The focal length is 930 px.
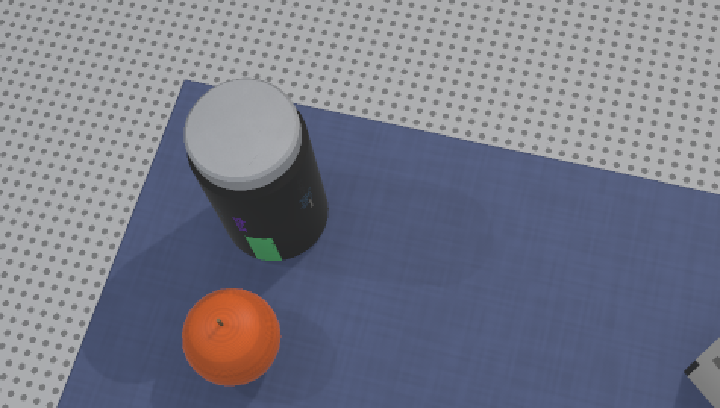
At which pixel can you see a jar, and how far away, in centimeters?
(258, 167), 53.3 centimeters

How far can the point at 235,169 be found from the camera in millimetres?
533

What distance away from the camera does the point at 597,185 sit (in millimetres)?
654

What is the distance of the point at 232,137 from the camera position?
21.33 inches

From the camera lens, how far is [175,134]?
69.8 cm

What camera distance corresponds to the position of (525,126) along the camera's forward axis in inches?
55.69

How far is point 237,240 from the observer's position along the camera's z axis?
628 millimetres

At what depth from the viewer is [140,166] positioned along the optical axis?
1441 mm

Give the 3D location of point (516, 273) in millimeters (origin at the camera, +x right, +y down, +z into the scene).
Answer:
(107, 48, 633)

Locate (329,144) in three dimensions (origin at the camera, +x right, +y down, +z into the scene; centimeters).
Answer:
(-2.2, -4.3, 68.4)

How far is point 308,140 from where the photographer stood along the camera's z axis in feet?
1.836
